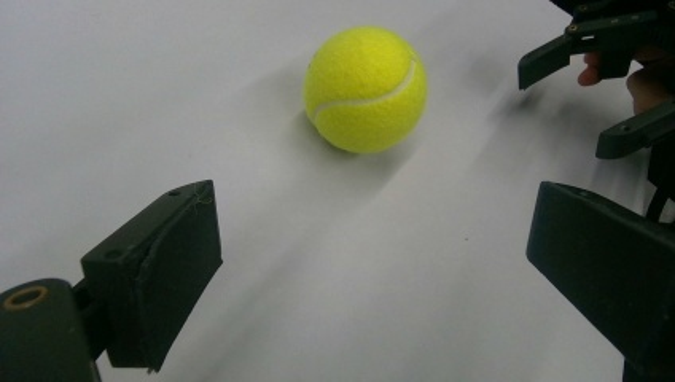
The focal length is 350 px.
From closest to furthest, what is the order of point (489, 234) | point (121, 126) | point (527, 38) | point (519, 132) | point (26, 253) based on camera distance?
1. point (26, 253)
2. point (121, 126)
3. point (489, 234)
4. point (519, 132)
5. point (527, 38)

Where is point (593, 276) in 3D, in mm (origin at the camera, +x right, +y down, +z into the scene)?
(58, 19, 77)

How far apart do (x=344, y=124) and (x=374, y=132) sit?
15 mm

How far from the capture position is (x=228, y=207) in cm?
17.3

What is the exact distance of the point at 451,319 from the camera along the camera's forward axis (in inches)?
7.09

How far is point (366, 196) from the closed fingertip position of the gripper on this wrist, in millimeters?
89

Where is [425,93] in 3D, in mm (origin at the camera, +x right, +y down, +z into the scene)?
(46, -51, 180)

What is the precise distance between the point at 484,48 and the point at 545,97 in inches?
2.70

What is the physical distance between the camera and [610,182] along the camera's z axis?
0.896 feet

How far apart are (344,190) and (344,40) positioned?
7.8 centimetres

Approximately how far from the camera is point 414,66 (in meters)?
0.169

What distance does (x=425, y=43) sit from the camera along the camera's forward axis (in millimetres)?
287

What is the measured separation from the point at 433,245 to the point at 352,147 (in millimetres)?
74

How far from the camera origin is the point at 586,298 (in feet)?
0.259

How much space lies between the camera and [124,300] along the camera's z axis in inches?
2.46

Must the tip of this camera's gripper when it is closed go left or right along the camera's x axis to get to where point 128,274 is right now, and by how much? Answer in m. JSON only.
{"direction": "left", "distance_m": 0.047}

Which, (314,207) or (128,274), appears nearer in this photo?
(128,274)

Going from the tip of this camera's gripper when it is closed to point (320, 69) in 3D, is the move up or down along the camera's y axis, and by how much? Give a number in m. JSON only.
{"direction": "up", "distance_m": 0.061}

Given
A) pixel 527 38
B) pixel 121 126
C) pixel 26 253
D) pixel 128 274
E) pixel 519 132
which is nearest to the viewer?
pixel 128 274

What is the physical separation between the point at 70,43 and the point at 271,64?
0.362 feet

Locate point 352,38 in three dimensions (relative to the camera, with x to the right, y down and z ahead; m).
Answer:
(0.007, -0.072, 0.163)

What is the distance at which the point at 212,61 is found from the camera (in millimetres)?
213

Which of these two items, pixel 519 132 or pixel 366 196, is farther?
pixel 519 132

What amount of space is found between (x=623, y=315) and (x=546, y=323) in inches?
5.80

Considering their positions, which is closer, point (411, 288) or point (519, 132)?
point (411, 288)

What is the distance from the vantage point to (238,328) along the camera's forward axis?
5.87 inches

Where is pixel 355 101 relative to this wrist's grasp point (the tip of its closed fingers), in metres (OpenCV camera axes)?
(-0.001, -0.044, 0.051)
